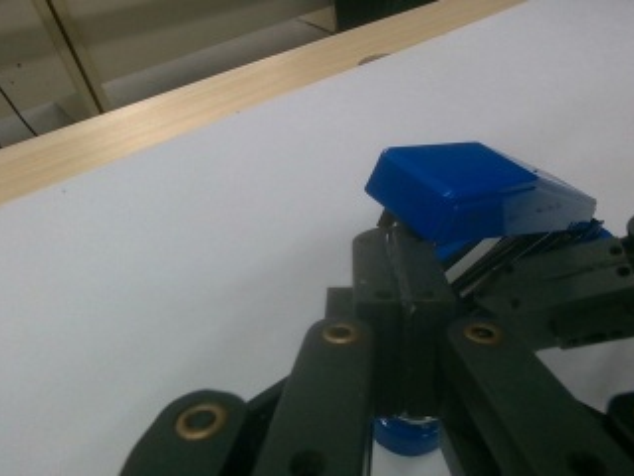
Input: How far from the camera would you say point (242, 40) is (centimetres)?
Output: Approx. 145.8 cm
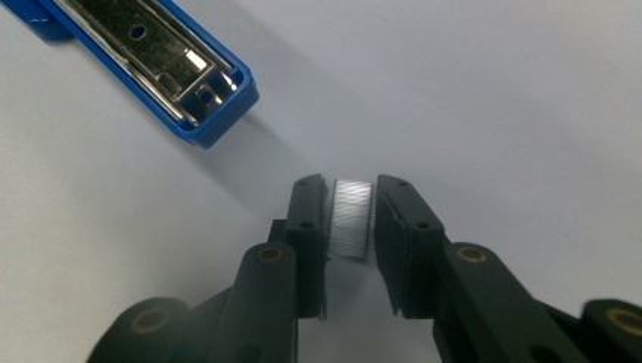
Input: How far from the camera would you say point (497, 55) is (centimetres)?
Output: Approx. 12.0 cm
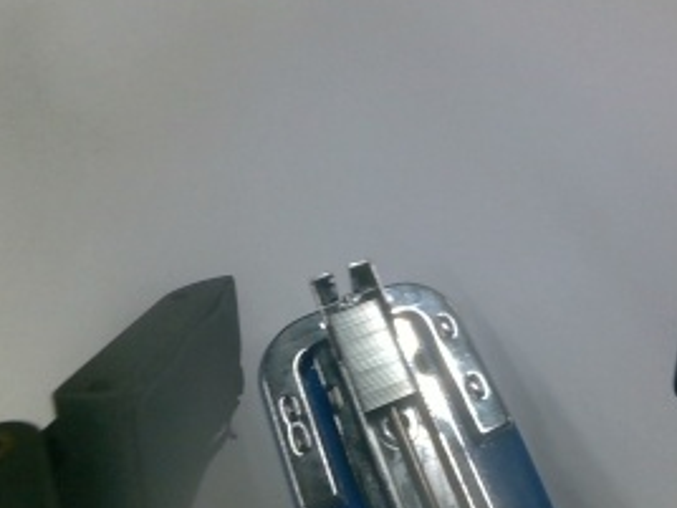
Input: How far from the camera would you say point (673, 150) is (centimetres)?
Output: Approx. 18.0 cm
